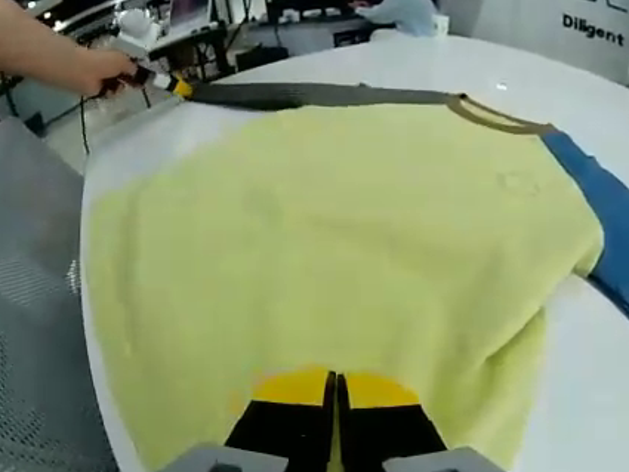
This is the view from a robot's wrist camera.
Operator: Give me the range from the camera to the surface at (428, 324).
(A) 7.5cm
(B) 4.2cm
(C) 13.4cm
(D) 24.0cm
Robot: C
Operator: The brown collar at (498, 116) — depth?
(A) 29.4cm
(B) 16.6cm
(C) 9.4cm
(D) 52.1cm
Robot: A
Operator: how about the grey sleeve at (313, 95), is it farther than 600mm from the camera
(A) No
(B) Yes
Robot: A
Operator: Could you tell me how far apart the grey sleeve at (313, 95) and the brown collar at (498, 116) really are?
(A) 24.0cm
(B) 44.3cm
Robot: A
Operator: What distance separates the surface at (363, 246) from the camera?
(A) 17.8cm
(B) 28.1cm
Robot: A
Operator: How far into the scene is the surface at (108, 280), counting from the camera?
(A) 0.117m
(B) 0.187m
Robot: B
